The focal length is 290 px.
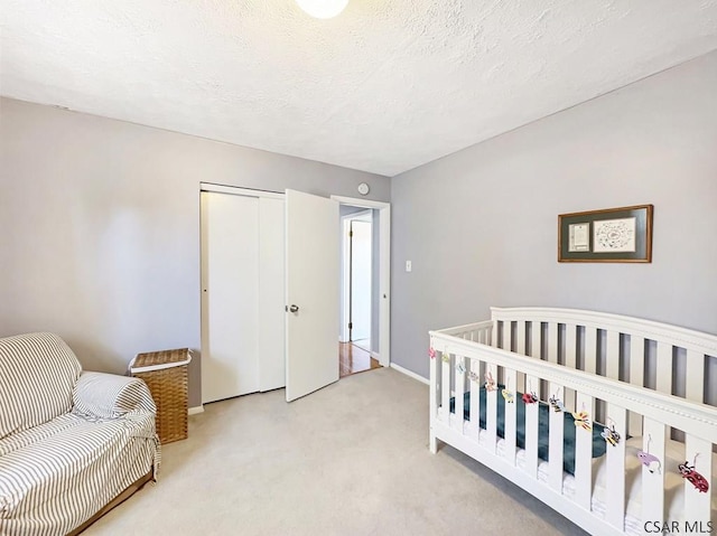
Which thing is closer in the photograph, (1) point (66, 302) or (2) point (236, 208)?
(1) point (66, 302)

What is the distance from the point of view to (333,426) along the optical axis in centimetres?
228

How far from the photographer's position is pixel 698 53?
144 centimetres

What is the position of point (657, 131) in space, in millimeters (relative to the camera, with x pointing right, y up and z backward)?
(1630, 746, -1606)

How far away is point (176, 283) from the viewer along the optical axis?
2381 millimetres

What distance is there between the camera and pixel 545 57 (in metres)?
1.46

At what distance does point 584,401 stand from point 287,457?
171 cm

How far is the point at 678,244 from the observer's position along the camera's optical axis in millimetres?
1542

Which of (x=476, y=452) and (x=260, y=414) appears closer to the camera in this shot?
(x=476, y=452)

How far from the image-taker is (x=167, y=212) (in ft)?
7.65

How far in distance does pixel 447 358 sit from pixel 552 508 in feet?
2.70

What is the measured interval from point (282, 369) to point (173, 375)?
1.07m

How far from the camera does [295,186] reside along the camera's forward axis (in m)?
2.91

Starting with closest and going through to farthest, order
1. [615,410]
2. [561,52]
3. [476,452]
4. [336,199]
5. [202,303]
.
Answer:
[615,410], [561,52], [476,452], [202,303], [336,199]

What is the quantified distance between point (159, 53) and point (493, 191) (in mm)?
2350

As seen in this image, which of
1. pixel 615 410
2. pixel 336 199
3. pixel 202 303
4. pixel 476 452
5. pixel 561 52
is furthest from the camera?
pixel 336 199

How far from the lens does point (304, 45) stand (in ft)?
4.56

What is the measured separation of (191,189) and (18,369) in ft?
5.02

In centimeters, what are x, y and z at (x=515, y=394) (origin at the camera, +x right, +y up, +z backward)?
(81, -65, -152)

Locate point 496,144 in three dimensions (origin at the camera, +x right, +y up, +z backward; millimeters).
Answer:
(1127, 1003, -2396)

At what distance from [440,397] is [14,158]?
3.21 meters

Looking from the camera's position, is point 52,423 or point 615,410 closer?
point 615,410

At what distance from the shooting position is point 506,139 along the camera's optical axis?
232 cm
